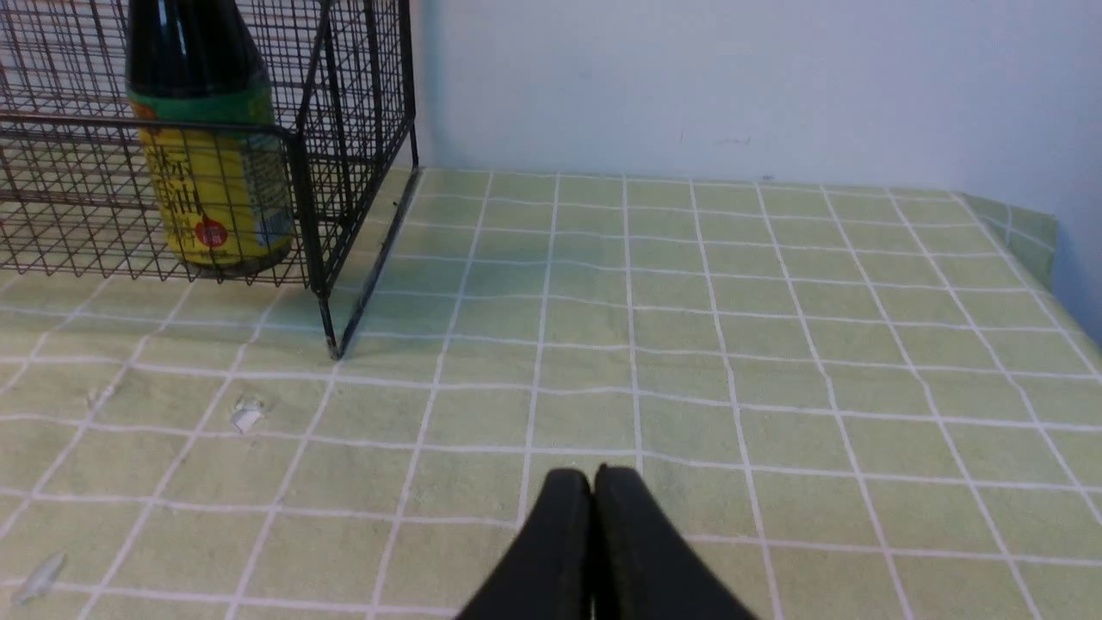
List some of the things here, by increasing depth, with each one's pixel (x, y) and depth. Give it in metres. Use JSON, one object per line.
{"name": "dark bottle", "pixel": [223, 197], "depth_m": 0.359}
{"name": "black wire basket", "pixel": [78, 193], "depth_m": 0.502}

